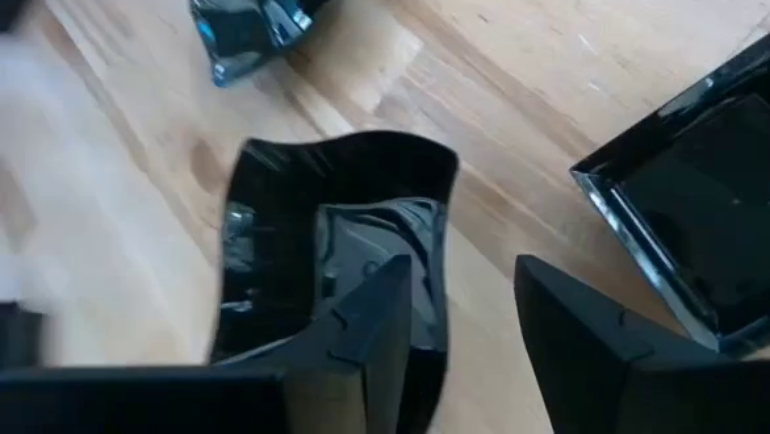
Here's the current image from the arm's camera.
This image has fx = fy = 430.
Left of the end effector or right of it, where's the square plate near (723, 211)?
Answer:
right
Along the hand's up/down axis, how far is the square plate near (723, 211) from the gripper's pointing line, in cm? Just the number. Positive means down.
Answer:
-1.3
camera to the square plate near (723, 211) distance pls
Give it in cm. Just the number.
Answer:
11.1
